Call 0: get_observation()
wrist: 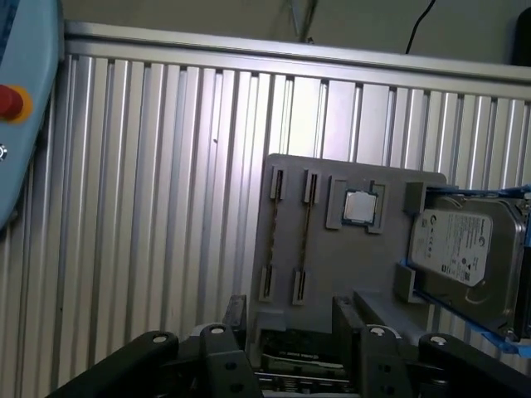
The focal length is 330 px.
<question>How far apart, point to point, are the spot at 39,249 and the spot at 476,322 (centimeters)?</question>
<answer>44</answer>
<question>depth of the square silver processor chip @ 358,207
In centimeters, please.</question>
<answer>35</answer>
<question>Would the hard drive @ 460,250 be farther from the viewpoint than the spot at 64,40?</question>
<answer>No.</answer>
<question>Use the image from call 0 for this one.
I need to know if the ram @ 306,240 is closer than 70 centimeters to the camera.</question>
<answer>Yes.</answer>
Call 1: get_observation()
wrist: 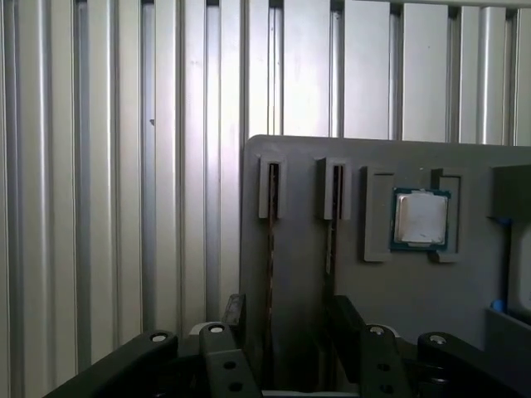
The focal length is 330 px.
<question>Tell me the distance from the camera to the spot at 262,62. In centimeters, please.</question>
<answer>21</answer>
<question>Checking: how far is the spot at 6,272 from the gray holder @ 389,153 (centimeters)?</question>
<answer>25</answer>
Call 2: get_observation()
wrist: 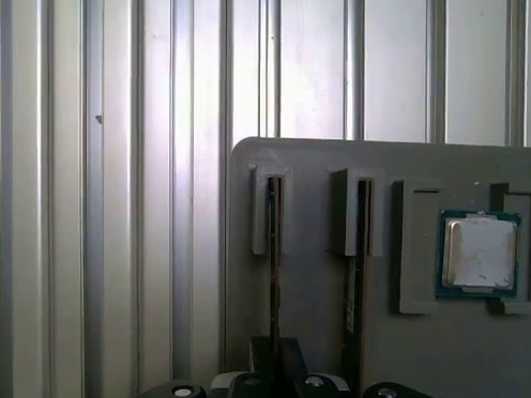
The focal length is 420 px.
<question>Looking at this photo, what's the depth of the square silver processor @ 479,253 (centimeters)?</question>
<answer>18</answer>
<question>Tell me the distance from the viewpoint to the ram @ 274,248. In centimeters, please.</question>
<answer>18</answer>
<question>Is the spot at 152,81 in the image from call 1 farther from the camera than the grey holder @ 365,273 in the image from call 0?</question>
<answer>No.</answer>
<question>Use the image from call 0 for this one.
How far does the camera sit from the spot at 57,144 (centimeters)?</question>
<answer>36</answer>
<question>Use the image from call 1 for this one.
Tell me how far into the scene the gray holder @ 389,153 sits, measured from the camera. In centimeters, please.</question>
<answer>20</answer>
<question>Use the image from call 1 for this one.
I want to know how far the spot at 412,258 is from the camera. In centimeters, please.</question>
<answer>21</answer>
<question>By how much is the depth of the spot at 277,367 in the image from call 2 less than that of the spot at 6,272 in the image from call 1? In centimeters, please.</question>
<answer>6</answer>
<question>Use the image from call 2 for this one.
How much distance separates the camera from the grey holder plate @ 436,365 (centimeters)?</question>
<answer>19</answer>
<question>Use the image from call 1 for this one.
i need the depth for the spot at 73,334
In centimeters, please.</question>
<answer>20</answer>
